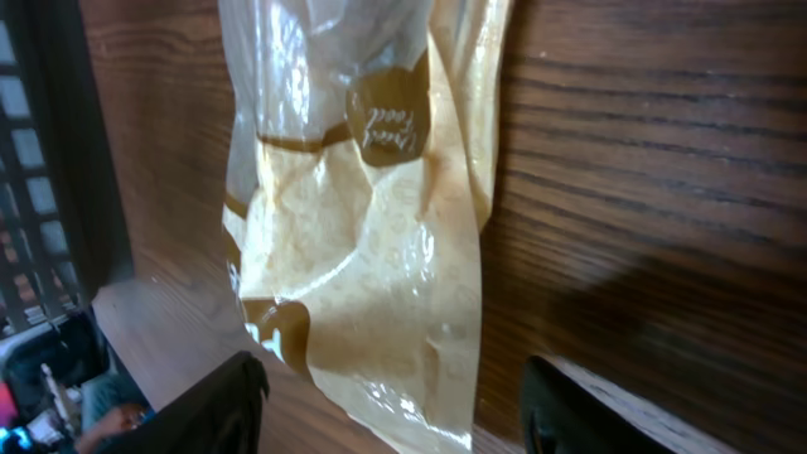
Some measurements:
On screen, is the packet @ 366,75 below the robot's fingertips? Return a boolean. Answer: false
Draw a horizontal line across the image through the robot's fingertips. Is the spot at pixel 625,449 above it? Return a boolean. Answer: false
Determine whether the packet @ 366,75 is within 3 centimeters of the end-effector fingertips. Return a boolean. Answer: false
